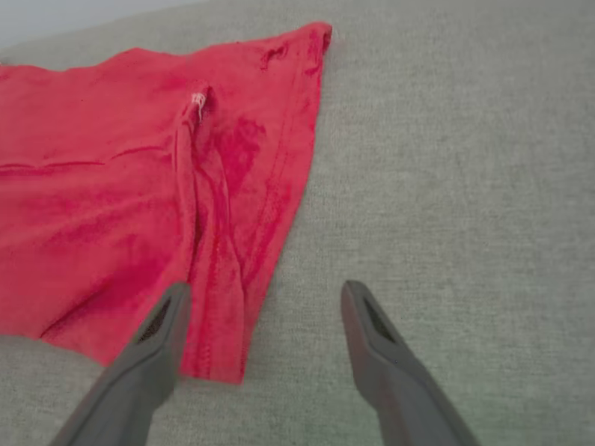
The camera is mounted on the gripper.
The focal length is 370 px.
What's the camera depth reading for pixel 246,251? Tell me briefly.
It's about 167 millimetres away.

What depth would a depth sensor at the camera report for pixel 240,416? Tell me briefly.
The depth is 143 millimetres.

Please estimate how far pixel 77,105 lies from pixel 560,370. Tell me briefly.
Estimated: 289 millimetres.

